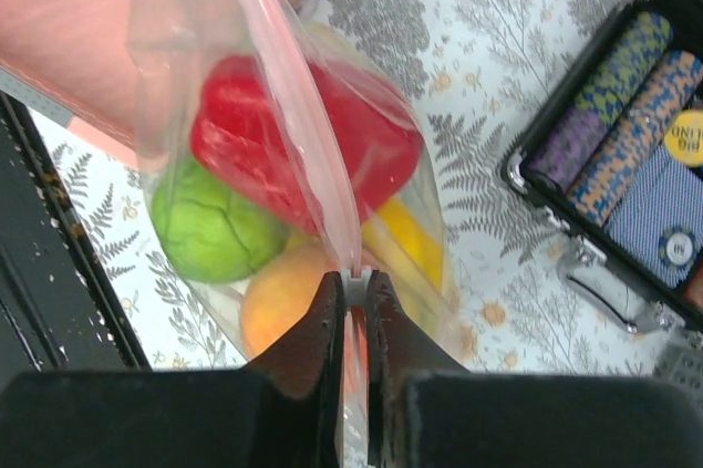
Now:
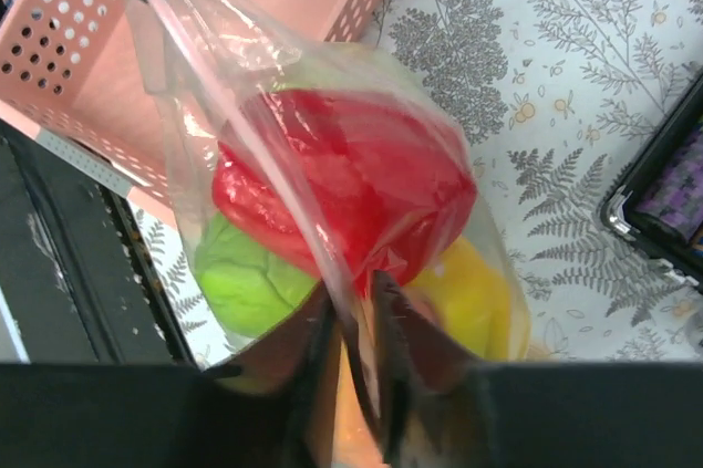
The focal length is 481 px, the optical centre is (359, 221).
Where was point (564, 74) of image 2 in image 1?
[474, 53]
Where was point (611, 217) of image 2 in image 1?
[511, 173]
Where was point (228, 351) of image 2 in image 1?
[160, 294]
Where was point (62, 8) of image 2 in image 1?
out of view
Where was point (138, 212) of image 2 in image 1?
[56, 152]
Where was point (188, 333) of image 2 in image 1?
[114, 279]
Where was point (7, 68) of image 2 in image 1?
out of view
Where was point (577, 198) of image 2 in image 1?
[481, 158]
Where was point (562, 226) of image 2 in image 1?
[469, 181]
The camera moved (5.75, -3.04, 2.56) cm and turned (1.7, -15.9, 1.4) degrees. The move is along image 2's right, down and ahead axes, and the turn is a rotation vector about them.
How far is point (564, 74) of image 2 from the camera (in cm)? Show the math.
Match in image 1: (474, 53)
Lens distortion: small
Without the rotation = (474, 53) rotated by (-1.7, 15.9, -1.4) degrees = (623, 46)
Disparity in x = 623 - 564 = 59 px
Pixels from centre = 623 - 359 = 264 px
Depth = (focal length * move right - pixels from centre * move ahead) / disparity = (481 * 5.75 - 264 * 2.56) / 59 = (2765.75 - 675.84) / 59 = 2089.91 / 59 = 35.4 cm
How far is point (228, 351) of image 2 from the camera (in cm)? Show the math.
Match in image 1: (160, 294)
Lens distortion: small
Without the rotation = (160, 294) rotated by (-1.7, 15.9, -1.4) degrees = (305, 306)
Disparity in x = 305 - 228 = 77 px
Pixels from centre = 305 - 359 = -54 px
Depth = (focal length * move right - pixels from centre * move ahead) / disparity = (481 * 5.75 - (-54) * 2.56) / 77 = (2765.75 - (-138.24)) / 77 = 2903.99 / 77 = 37.7 cm
